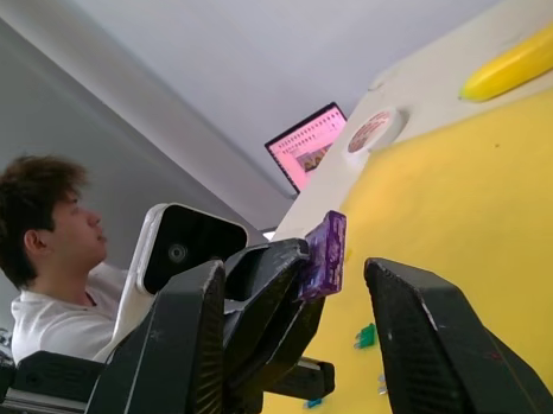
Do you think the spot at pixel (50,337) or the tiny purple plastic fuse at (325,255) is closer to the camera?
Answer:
Depth-wise, of the spot at pixel (50,337) and the tiny purple plastic fuse at (325,255), the nearer is the tiny purple plastic fuse at (325,255).
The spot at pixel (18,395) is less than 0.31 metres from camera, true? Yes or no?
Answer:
Yes.
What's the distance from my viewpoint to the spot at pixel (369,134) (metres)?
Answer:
The camera is separated from the spot at pixel (369,134) by 0.719 metres.
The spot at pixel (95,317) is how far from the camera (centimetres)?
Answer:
From where the picture was taken, the spot at pixel (95,317) is about 82.6 centimetres away.
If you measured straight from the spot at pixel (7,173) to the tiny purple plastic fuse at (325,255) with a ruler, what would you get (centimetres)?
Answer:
The spot at pixel (7,173) and the tiny purple plastic fuse at (325,255) sit about 94.1 centimetres from each other.
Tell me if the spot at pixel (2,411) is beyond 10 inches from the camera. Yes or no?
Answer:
No.
